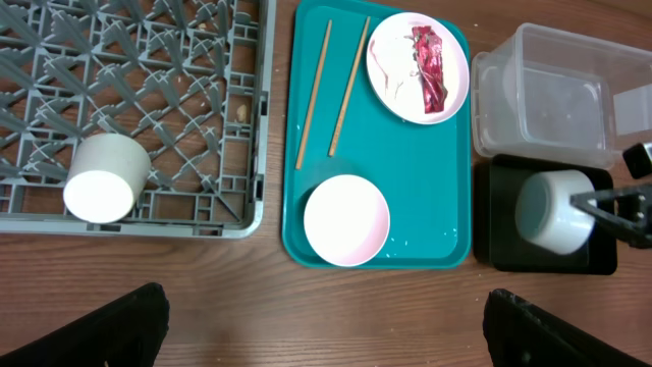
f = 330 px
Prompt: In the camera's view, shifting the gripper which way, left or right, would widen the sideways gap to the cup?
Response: right

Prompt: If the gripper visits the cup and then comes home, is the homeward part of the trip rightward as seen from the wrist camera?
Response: yes

